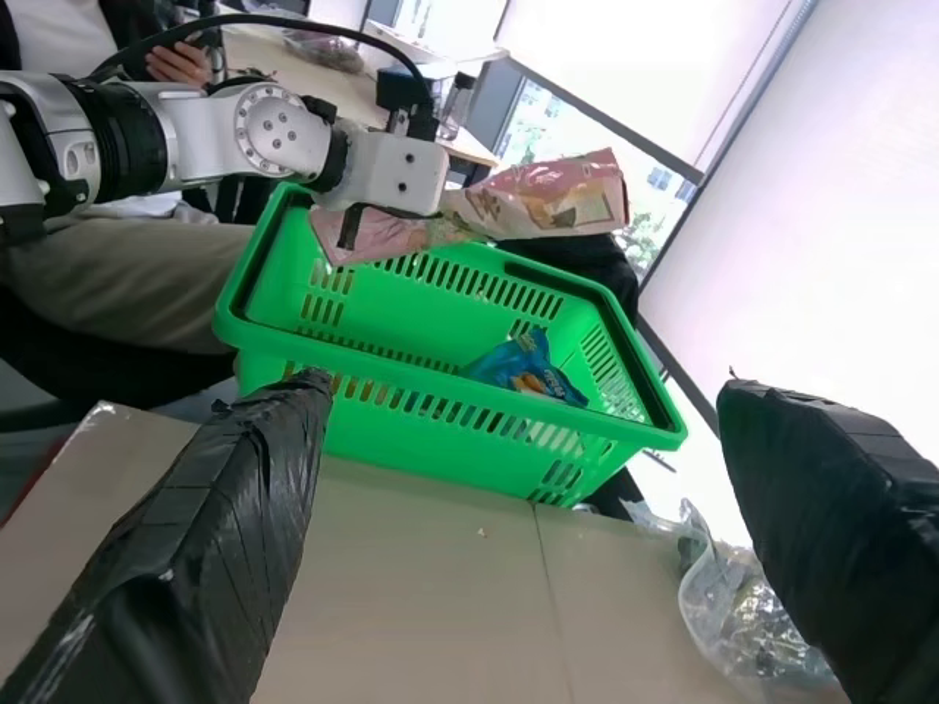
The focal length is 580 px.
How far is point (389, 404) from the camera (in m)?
0.44
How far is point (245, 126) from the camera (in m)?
0.33
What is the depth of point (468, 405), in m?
0.44
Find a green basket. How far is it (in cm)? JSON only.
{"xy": [530, 436], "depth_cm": 46.7}
